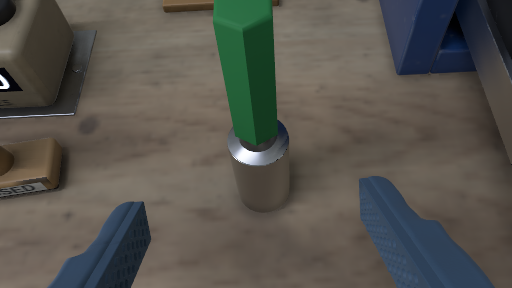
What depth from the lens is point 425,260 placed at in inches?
4.29

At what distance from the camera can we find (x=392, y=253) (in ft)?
0.411

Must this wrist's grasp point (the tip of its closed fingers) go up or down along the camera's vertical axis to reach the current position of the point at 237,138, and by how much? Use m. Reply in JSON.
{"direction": "up", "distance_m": 0.028}

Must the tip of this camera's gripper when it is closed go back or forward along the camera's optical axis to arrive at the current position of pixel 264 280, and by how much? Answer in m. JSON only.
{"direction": "forward", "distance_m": 0.059}

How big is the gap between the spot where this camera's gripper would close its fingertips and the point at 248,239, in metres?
0.076

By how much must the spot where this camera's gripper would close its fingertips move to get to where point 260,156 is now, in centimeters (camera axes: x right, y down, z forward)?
(0.3, -1.9, 3.2)

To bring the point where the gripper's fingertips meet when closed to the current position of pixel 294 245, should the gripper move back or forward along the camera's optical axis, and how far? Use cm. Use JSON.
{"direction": "forward", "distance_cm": 6.8}

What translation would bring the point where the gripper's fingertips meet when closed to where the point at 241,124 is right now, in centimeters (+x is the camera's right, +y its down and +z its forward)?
(-0.5, -3.3, 1.6)

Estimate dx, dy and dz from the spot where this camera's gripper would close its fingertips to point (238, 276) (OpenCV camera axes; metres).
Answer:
(-0.008, 0.044, 0.061)

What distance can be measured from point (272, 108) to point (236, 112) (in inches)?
0.58

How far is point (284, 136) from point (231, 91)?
49mm

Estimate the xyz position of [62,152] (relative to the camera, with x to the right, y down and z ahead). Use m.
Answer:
(-0.123, 0.005, 0.277)

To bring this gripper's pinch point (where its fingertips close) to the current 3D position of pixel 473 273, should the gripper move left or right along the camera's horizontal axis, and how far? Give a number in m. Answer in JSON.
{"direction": "right", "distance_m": 0.052}

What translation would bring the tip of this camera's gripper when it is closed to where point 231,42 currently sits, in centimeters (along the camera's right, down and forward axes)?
(-0.7, -5.8, -2.5)

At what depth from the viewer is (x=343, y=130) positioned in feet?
0.890

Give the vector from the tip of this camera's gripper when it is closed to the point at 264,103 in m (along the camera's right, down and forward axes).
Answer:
(0.004, -0.041, 0.003)

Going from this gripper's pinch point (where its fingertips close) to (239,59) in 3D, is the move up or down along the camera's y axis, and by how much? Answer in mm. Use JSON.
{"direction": "up", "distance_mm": 53}

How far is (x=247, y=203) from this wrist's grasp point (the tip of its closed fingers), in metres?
0.074

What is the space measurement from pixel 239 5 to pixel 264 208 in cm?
12.8

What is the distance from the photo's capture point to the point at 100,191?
260 millimetres
